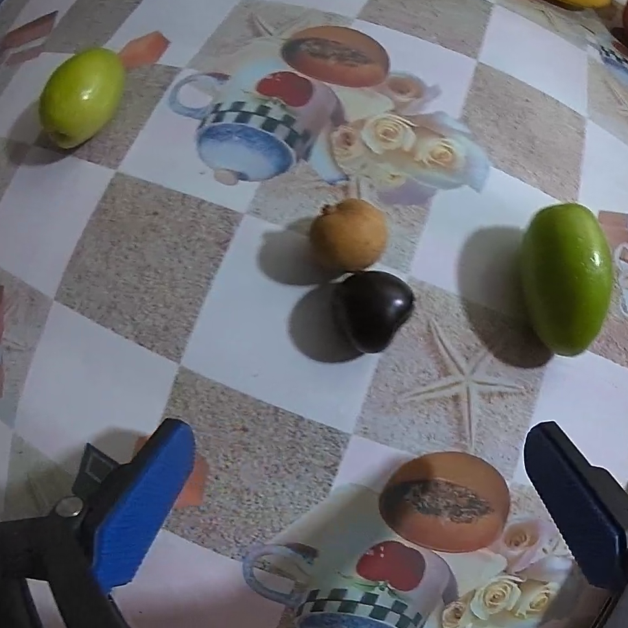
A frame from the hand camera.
Is the small tan fruit located at (347, 233) narrow enough to fit between gripper fingers that open to 6 cm? Answer yes or no.

Yes.

Moving the small tan fruit located at (347, 233) horizontally to reach the large green fruit located at (567, 260): right or left?

Right.

